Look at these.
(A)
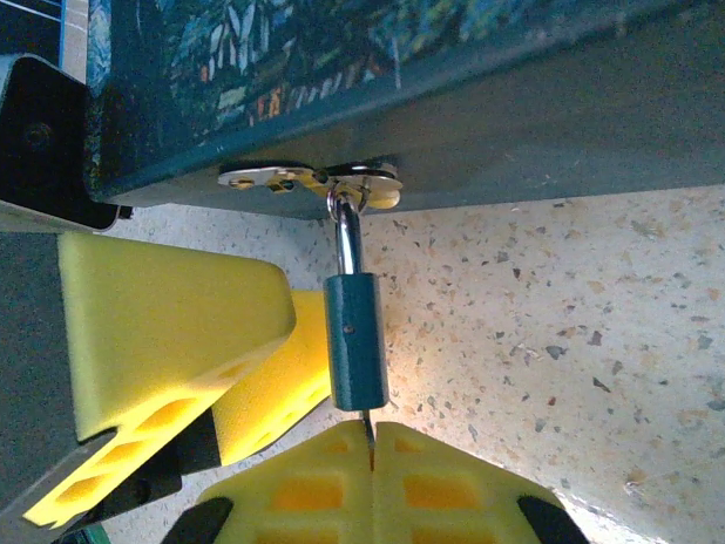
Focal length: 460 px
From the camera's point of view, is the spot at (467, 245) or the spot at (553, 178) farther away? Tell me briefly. The spot at (467, 245).
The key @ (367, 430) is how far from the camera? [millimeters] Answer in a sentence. I'd say 85 mm.
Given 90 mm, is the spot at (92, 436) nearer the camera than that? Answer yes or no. Yes.
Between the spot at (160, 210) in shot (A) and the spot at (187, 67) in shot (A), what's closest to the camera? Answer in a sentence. The nearer one is the spot at (187, 67) in shot (A).
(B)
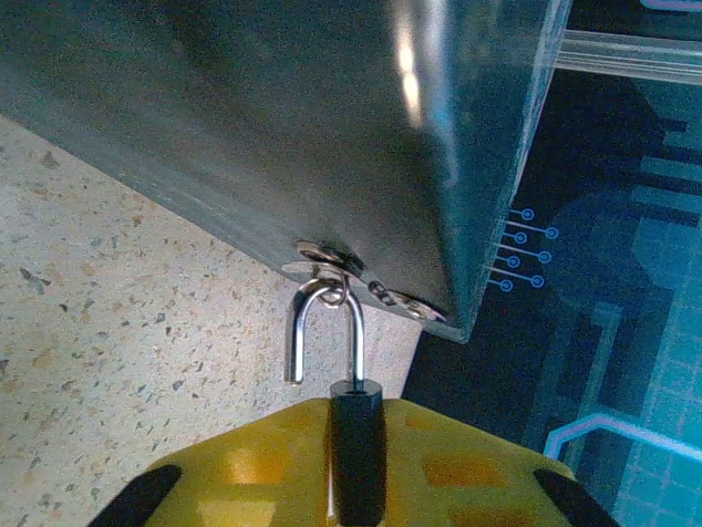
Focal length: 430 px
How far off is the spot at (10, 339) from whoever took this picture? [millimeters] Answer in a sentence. The spot at (10, 339) sits about 79 mm away.
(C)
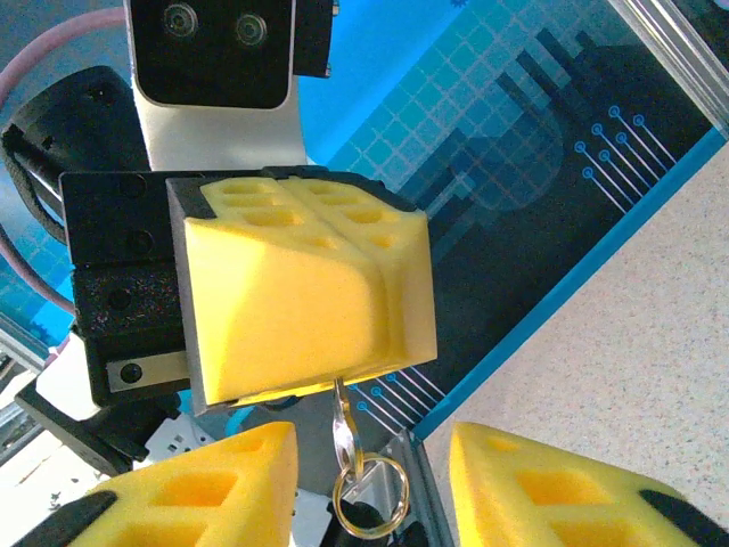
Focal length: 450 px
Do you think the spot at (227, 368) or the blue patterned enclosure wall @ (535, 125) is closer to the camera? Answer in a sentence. It's the spot at (227, 368).
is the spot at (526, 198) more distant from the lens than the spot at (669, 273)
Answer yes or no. Yes.
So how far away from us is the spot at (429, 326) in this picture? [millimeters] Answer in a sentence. It's about 86 mm away.
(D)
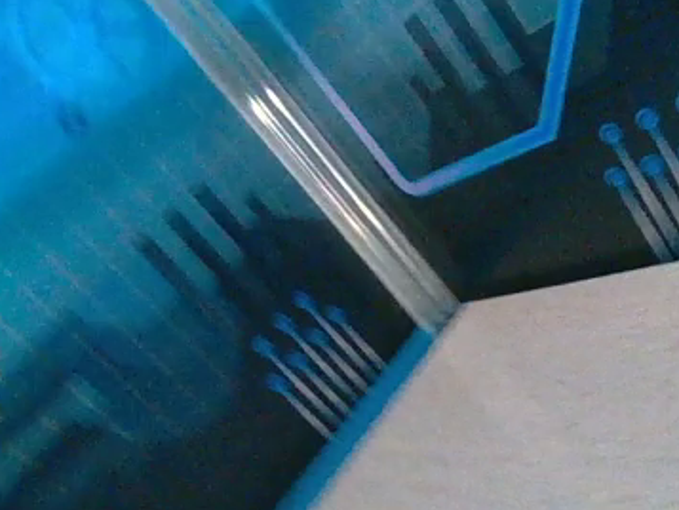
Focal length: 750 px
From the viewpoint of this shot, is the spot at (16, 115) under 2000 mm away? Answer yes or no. Yes.
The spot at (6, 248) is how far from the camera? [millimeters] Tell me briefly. Approximately 714 mm.
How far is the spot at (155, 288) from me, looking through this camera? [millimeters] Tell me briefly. Looks like 775 mm.
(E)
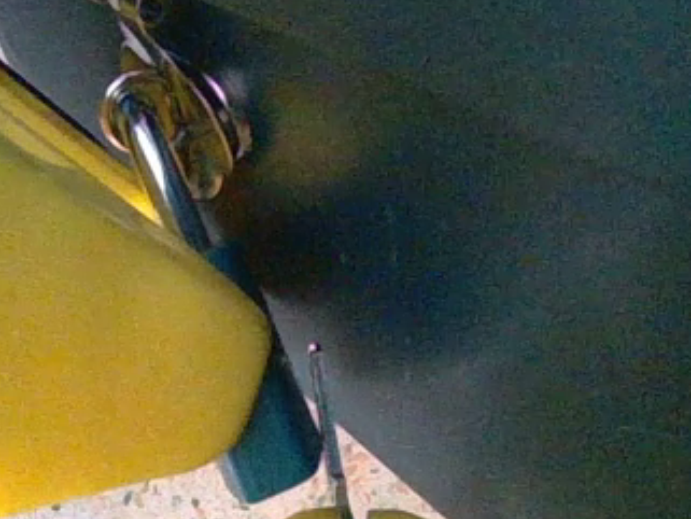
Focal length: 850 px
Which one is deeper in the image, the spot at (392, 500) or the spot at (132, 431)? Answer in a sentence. The spot at (392, 500) is deeper.
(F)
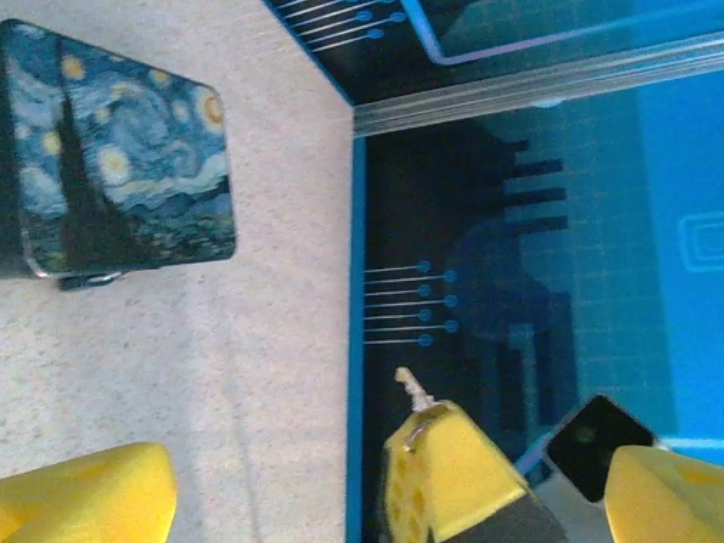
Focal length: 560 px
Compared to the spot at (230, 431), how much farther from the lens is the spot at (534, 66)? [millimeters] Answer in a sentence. My estimate is 274 mm.
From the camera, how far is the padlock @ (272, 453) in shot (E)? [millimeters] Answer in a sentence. The padlock @ (272, 453) in shot (E) sits about 81 mm away.
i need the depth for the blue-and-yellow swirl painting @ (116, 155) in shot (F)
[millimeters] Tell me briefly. Estimated at 329 mm.
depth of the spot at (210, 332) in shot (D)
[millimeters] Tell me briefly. Approximately 795 mm.
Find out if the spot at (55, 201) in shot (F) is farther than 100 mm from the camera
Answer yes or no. Yes.
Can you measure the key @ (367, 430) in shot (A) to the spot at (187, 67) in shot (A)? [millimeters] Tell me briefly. roughly 75 mm
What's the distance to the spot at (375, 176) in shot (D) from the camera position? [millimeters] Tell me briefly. Depth: 862 mm.
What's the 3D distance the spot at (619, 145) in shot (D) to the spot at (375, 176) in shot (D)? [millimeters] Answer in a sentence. It comes to 305 mm.
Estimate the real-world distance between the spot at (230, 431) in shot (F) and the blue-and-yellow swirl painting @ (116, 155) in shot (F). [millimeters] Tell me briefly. Best guess: 291 mm.
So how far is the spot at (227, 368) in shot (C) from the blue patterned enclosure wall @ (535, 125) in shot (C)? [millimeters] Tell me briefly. Around 734 mm.
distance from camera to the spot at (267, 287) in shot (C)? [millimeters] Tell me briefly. 71 mm or so.
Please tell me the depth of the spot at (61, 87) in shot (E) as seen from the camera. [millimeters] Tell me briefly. Close to 130 mm.
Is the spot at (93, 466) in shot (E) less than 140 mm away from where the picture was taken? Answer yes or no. Yes.
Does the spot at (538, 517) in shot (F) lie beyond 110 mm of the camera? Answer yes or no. Yes.
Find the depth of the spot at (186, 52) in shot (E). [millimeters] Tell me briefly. About 86 mm from the camera.
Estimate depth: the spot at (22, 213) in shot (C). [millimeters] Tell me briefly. About 690 mm from the camera.
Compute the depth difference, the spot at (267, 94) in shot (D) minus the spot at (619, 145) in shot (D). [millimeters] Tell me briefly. by 230 mm
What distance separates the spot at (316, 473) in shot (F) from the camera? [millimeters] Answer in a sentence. I'd say 662 mm.
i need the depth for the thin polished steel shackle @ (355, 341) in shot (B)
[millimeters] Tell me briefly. 95 mm, roughly.
